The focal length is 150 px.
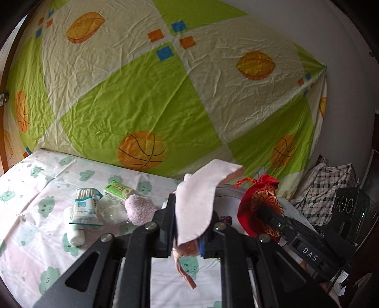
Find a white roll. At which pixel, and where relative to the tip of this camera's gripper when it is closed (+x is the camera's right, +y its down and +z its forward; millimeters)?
(73, 227), offset (-192, 79, 45)

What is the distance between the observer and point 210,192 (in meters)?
0.096

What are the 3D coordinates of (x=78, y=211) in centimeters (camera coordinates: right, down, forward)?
(-20.0, 9.1, 20.3)

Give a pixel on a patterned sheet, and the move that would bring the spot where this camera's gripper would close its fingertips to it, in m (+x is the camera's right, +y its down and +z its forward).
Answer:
(154, 95), offset (-0.082, -0.212, 0.219)

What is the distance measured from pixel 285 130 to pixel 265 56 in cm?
30.8

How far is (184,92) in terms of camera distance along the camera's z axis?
0.360m

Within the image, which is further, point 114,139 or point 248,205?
point 114,139

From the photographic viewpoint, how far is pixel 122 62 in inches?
11.55

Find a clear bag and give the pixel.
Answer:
(111, 211)

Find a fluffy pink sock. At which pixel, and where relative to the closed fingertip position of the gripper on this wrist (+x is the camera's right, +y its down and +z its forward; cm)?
(139, 208), offset (-9.1, 6.0, 14.1)

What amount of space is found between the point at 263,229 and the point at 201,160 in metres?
0.342

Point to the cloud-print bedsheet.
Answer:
[36, 189]

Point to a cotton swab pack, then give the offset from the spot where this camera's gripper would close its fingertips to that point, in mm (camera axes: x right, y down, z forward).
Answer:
(85, 203), offset (-195, 48, 96)

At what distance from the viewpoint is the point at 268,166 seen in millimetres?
531

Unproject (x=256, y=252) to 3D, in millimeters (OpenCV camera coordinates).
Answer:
(38, 48, 60)

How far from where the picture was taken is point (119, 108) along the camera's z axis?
0.348m

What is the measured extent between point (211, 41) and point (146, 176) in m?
0.468

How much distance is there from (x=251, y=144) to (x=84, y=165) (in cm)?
59.3

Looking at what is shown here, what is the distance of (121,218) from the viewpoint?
0.840 ft

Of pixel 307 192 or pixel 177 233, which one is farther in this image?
pixel 307 192

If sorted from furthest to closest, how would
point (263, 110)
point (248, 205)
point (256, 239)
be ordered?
point (263, 110) > point (248, 205) > point (256, 239)

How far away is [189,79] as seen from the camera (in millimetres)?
344

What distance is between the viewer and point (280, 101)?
0.408 metres
